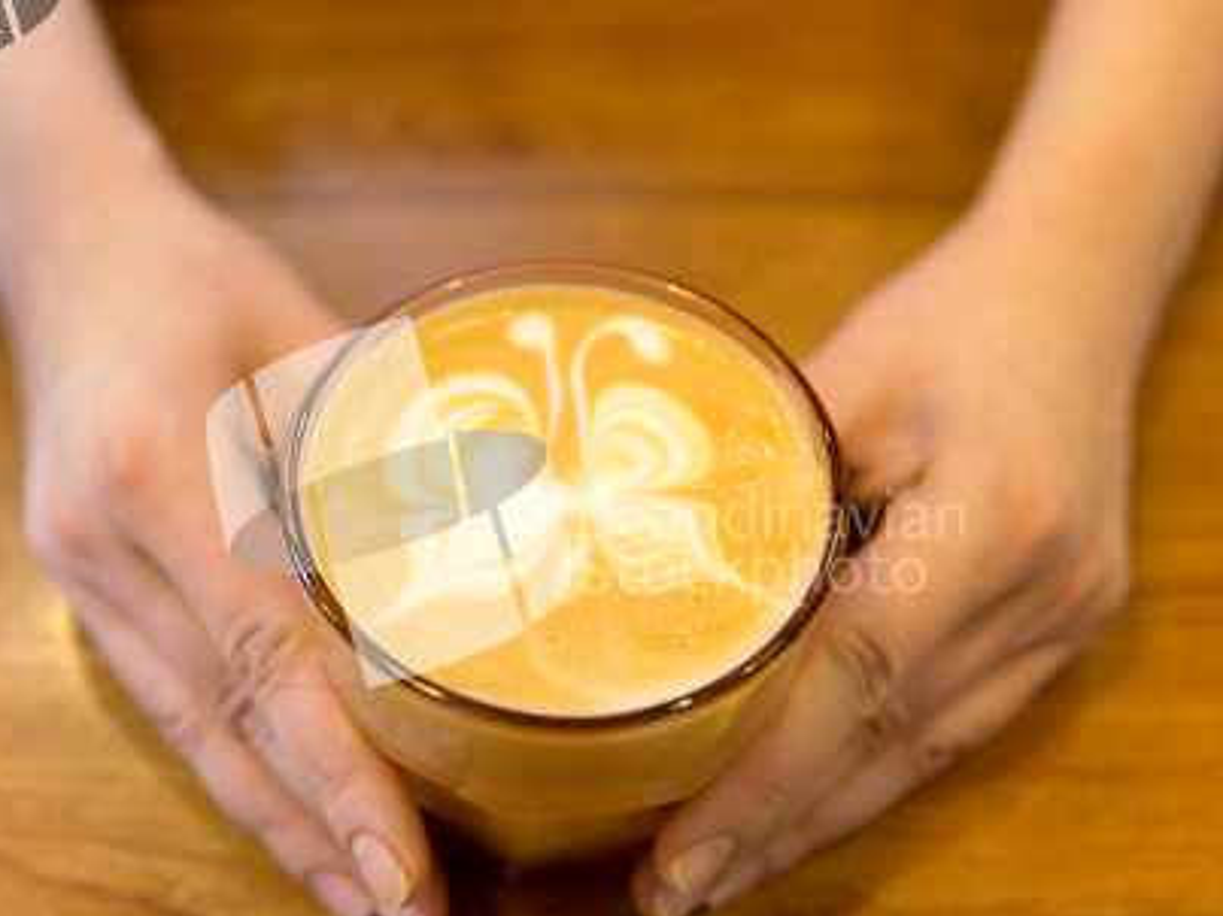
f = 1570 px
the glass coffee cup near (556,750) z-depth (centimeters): 23.1
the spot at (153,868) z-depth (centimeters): 29.0
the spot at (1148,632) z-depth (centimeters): 32.2
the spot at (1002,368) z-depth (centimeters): 30.9
